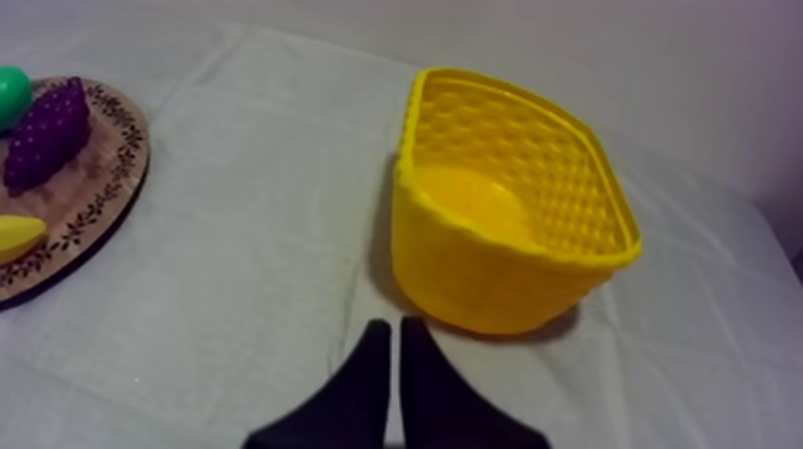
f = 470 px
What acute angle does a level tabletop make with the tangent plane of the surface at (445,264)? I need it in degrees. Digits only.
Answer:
80
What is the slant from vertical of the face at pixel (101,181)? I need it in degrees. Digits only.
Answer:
81
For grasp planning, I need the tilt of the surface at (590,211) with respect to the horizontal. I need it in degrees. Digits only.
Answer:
77
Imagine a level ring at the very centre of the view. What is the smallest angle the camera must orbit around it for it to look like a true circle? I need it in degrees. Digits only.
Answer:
47
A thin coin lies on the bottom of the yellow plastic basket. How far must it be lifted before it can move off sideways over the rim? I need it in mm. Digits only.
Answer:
103
